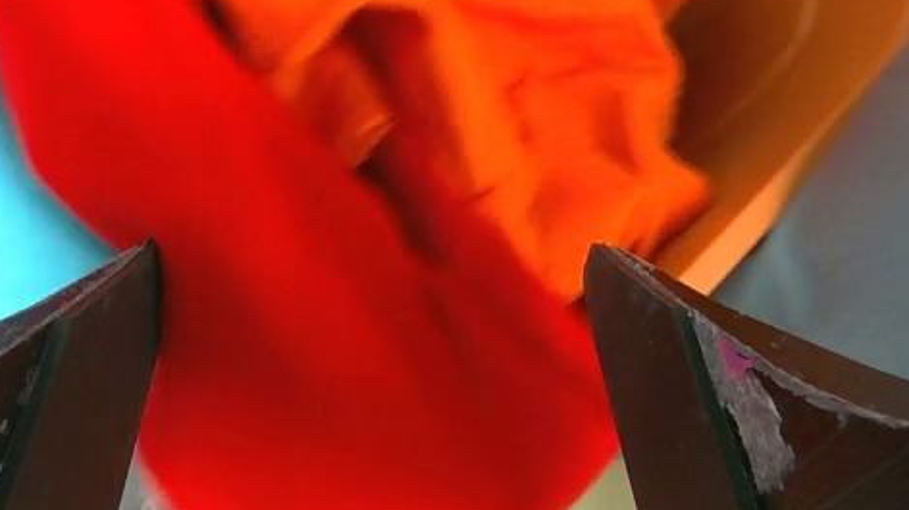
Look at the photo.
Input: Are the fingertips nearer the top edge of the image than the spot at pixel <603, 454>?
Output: Yes.
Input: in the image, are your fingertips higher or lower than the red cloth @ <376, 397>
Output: The fingertips are higher in the image.
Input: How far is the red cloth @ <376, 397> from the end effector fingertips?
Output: The red cloth @ <376, 397> lies roughly 3.5 cm from the fingertips.
